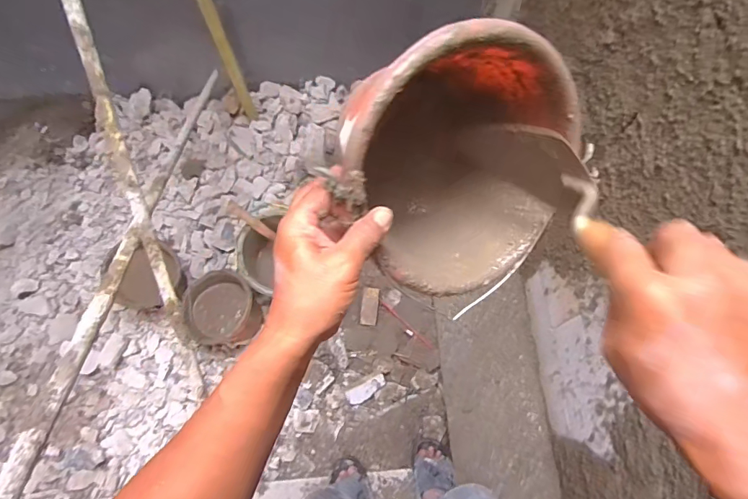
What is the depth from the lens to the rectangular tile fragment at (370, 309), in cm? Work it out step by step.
Edges: (372, 287), (368, 326)
True size parallel to the image plane ≈ 13.8 cm
Apparent size = sqrt((372 - 368)^2 + (326 - 287)^2) = 39 px
Focal length ≈ 440 px
Distance from the camera = focal length * true size / apparent size = 440 * 13.8 / 39 = 155.7 cm
